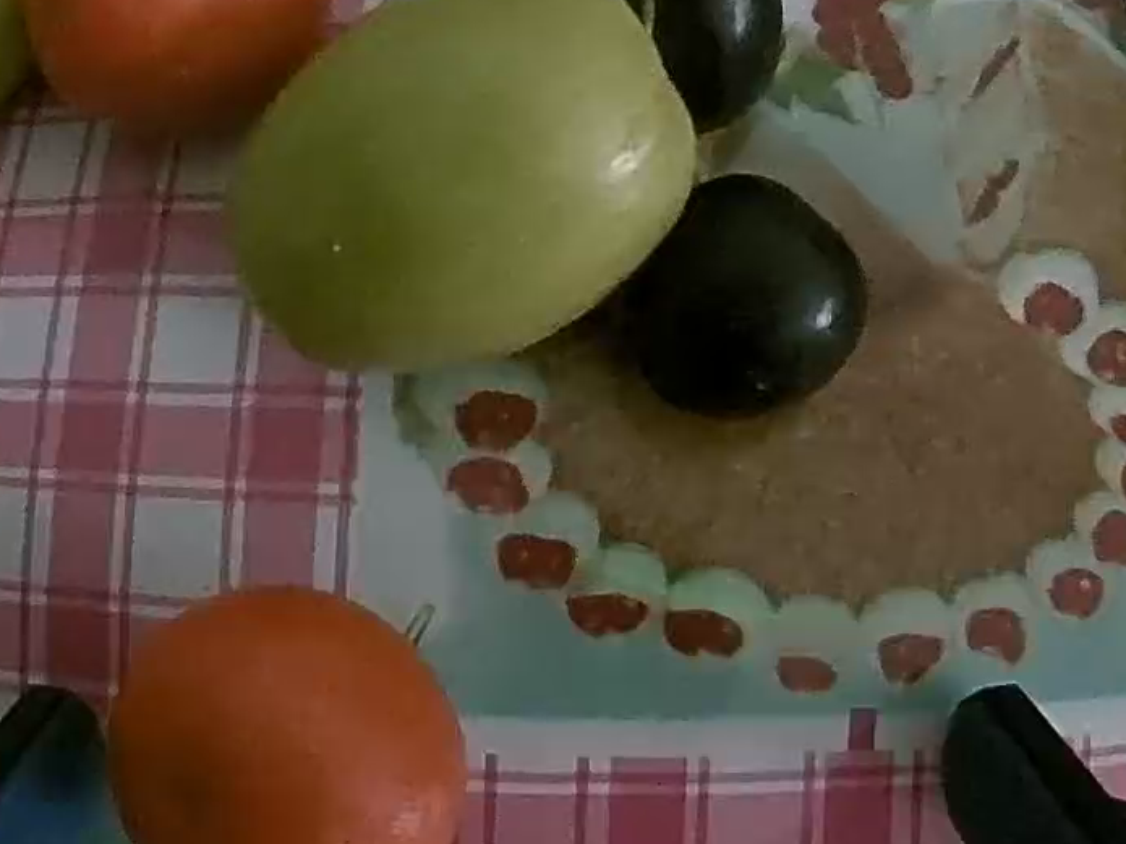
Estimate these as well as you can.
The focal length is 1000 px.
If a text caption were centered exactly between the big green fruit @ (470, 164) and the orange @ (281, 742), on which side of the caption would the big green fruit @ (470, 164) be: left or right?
right
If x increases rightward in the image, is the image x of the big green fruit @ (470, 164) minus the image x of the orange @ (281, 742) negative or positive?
positive
